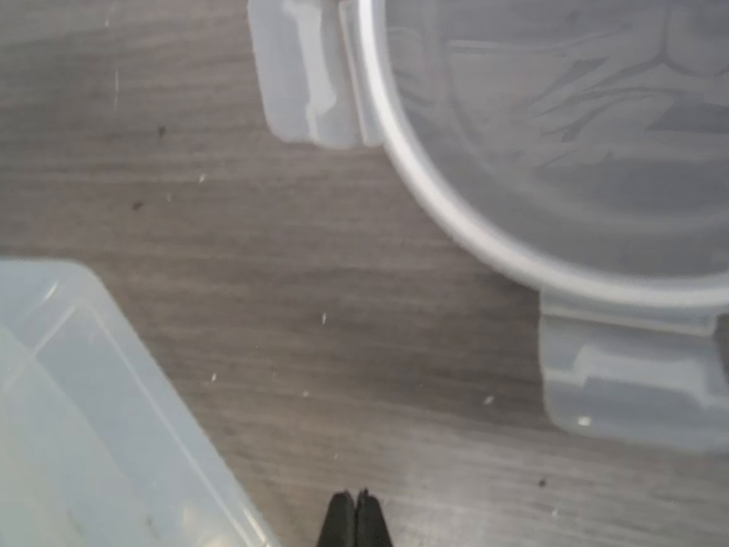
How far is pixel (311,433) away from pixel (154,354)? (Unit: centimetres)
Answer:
6.3 cm
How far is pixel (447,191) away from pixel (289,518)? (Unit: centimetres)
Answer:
10.9 cm
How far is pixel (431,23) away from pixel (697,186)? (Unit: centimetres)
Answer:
8.0 cm
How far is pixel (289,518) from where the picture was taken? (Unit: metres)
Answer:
0.140 m
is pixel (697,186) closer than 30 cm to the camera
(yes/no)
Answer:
yes
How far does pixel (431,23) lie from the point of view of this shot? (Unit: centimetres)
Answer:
11.9 cm
